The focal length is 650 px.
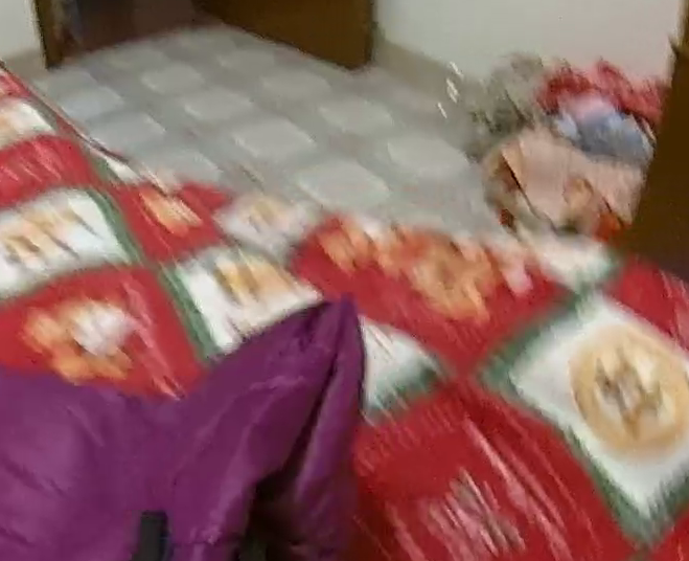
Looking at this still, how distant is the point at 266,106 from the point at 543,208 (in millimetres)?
943

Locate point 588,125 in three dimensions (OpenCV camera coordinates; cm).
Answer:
(52.6, -33.3, 126.7)

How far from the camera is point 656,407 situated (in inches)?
9.30

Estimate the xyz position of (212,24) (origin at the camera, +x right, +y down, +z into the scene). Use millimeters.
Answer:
(-509, -1111, 2570)

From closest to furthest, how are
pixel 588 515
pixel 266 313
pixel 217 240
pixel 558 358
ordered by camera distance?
pixel 588 515 → pixel 558 358 → pixel 266 313 → pixel 217 240

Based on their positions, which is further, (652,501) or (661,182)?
(661,182)

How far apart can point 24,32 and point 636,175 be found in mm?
1992

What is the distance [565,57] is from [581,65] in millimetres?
52

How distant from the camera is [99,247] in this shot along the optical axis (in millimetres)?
330

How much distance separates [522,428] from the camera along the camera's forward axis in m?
0.229

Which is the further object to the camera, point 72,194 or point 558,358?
point 72,194

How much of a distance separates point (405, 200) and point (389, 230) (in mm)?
1176

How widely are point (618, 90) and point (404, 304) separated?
1256 mm

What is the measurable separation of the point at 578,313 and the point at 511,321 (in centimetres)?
3.3

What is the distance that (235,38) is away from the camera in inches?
94.46

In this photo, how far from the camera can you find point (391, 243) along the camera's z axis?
1.099ft

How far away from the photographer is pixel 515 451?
0.222 m

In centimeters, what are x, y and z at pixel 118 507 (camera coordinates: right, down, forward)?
(-7.4, 7.5, 19.4)

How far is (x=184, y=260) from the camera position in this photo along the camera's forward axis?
330 millimetres

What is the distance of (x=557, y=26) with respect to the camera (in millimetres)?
1544

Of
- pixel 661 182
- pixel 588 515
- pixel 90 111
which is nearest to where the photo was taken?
pixel 588 515

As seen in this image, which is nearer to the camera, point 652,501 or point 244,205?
point 652,501

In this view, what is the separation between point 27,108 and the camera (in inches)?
18.78
